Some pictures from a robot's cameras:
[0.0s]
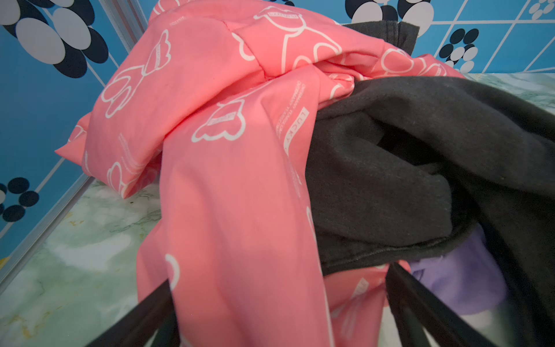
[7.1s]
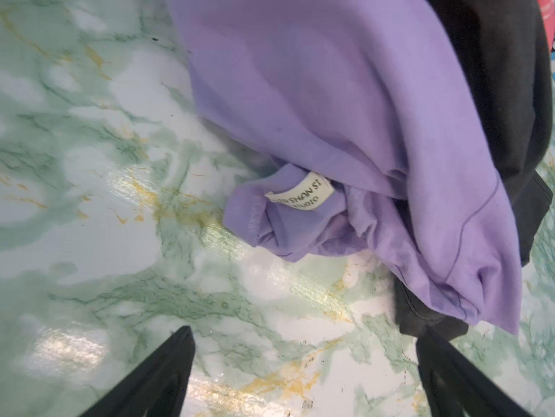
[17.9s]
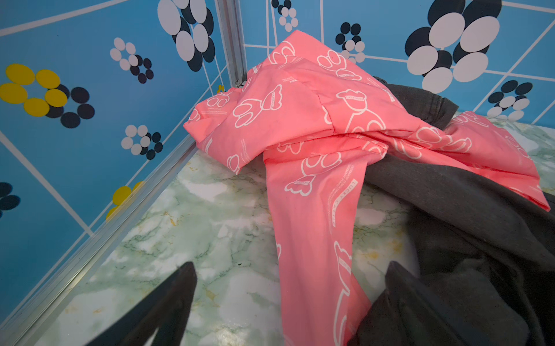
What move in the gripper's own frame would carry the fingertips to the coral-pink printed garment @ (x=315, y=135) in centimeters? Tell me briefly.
Looks like 3.2 centimetres right, 1.8 centimetres up and 13.6 centimetres forward.
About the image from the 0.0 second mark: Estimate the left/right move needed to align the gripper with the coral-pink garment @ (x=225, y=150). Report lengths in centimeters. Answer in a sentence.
It's 2.6 centimetres left.
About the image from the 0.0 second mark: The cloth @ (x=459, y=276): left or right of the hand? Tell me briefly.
Right!
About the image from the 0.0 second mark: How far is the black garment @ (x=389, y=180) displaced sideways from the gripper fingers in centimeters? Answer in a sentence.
It's 6.2 centimetres right.
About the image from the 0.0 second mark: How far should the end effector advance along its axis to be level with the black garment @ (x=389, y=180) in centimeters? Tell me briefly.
Looks like 3.7 centimetres.
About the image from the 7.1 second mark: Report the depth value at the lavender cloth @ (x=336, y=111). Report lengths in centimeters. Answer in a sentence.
The lavender cloth @ (x=336, y=111) sits about 10.9 centimetres away.
